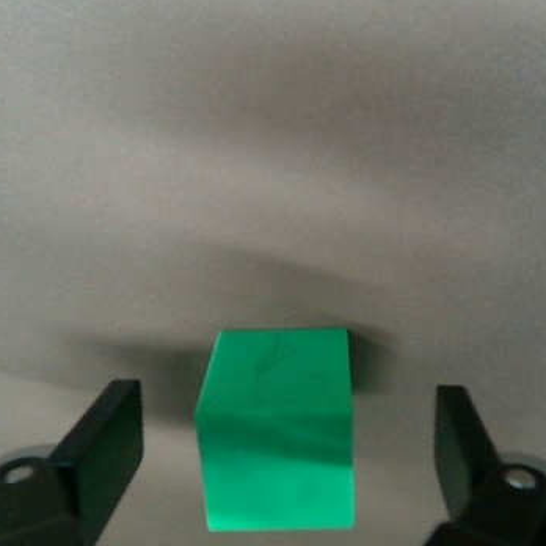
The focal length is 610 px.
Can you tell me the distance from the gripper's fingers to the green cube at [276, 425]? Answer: I estimate 39 millimetres.
